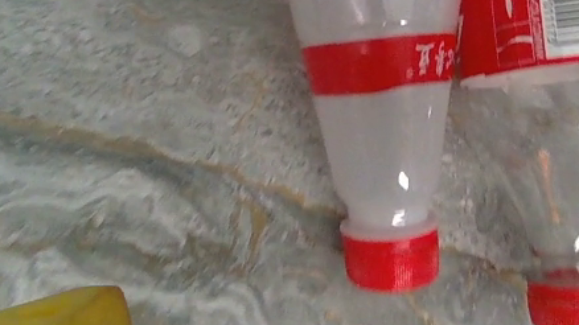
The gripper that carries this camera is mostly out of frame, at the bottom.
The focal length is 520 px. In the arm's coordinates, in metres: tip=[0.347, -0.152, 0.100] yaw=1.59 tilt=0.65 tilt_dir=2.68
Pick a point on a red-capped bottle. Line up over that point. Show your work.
Red-capped bottle: pixel (377, 65)
Spot straight below the gripper: (288, 254)
Error right in the image ≈ 0.014 m
Error up in the image ≈ 0.054 m
Image right, in the arm's axes = (cos(yaw), sin(yaw)) = (cos(1.59), sin(1.59)) = (-0.019, 1.000)
Image up, in the arm's axes = (-sin(yaw), cos(yaw)) = (-1.000, -0.019)
Move = error right × image right + error up × image up = 0.014 × (-0.019, 1.000) + 0.054 × (-1.000, -0.019) = (-0.054, 0.013) m
Target = tip + move = (0.347, -0.152) + (-0.054, 0.013) = (0.293, -0.139) m
Length of the move = √((-0.054)² + 0.013²) = 0.056 m
Lined up before moving (within 0.02 m)? 0.056 ≥ 0.02, so no
